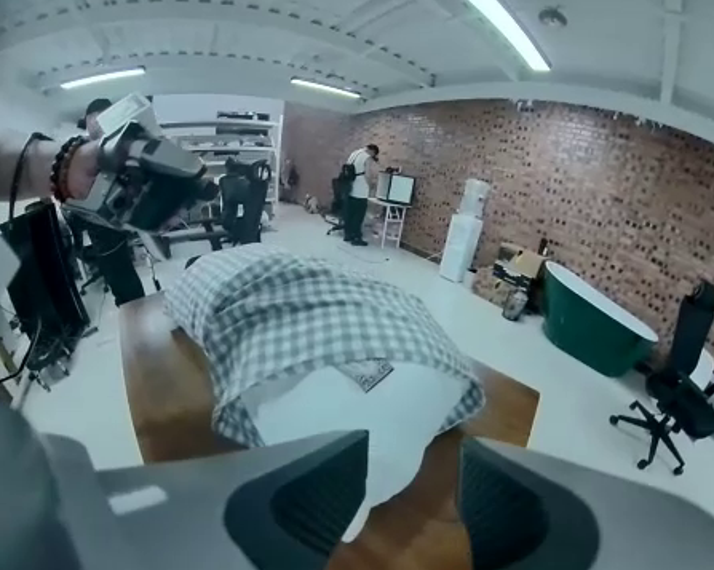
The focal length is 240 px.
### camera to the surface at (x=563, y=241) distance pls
Measured from the camera, the surface at (x=563, y=241) is 224.4 centimetres away.

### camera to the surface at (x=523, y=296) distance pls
Measured from the camera, the surface at (x=523, y=296) is 226.4 centimetres away.

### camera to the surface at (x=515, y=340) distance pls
Measured from the camera, the surface at (x=515, y=340) is 195.5 centimetres away.

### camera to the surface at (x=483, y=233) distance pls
Measured from the camera, the surface at (x=483, y=233) is 314.0 centimetres away.

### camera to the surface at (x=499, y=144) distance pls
Measured from the camera, the surface at (x=499, y=144) is 275.4 centimetres away.

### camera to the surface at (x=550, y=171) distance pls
Measured from the camera, the surface at (x=550, y=171) is 226.2 centimetres away.

